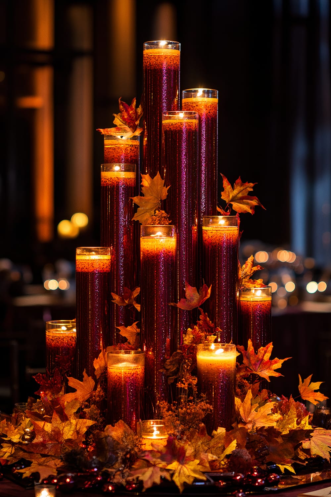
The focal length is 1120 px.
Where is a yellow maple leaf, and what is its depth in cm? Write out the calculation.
Pixel: (257, 413)
Edge pixels: (240, 406), (277, 421)
Span in pixels = √((277 − 240)² + (421 − 406)²) = 40 px
True span ≈ 8.7 cm
Distance from the camera = focal length × true span / span in pixels = 1120 × 8.7 / 40 = 243.6 cm
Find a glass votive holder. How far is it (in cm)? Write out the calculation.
Pixel: (125, 386)
Edge pixels: (124, 422), (126, 350)
Span in pixels = √((126 − 124)² + (422 − 350)²) = 72 px
True span ≈ 15.8 cm
Distance from the camera = focal length × true span / span in pixels = 1120 × 15.8 / 72 = 245.8 cm
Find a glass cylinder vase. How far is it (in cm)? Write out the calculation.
Pixel: (182, 198)
Edge pixels: (180, 111), (180, 341)
Span in pixels = 341 − 111 = 230 px
True span ≈ 54.7 cm
Distance from the camera = focal length × true span / span in pixels = 1120 × 54.7 / 230 = 266.4 cm
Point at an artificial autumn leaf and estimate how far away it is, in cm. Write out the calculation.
Pixel: (261, 360)
Edge pixels: (236, 346), (282, 374)
Span in pixels = √((282 − 236)² + (374 − 346)²) = 54 px
True span ≈ 12.5 cm
Distance from the camera = focal length × true span / span in pixels = 1120 × 12.5 / 54 = 259.3 cm
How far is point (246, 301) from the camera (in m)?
2.698
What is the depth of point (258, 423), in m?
2.515
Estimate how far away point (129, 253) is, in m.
2.776
